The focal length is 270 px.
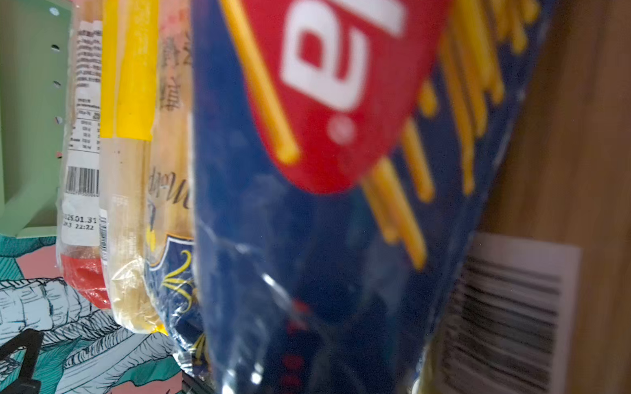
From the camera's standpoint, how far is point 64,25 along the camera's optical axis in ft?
0.86

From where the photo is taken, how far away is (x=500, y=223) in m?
0.06

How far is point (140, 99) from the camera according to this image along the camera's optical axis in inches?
6.53

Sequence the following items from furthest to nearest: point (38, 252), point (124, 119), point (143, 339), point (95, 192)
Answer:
1. point (143, 339)
2. point (38, 252)
3. point (95, 192)
4. point (124, 119)

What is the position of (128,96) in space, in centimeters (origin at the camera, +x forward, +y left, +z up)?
(16.8, 11.3, 5.6)

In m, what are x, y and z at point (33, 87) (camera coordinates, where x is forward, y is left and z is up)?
(0.241, 0.243, 0.088)

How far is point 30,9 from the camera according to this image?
0.24 meters

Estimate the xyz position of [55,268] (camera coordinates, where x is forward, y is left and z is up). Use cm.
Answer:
(53.8, 52.1, -13.5)

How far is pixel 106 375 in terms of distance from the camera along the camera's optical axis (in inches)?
23.95

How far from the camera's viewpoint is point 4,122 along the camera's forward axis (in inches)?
8.84

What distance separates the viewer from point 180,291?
0.395 feet

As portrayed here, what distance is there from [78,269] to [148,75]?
0.16 metres

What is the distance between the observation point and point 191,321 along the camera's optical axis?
0.12 metres

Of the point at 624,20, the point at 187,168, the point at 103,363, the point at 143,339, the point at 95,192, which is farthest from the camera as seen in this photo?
the point at 143,339

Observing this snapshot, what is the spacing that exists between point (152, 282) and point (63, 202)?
152 mm

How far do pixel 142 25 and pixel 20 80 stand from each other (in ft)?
0.52

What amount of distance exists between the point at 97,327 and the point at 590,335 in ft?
2.65

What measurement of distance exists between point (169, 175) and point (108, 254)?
0.10 meters

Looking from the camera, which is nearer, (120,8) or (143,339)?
(120,8)

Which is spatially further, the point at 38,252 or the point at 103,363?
the point at 103,363

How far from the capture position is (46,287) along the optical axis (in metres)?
0.53

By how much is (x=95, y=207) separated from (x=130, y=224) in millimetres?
82

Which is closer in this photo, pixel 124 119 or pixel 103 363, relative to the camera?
pixel 124 119
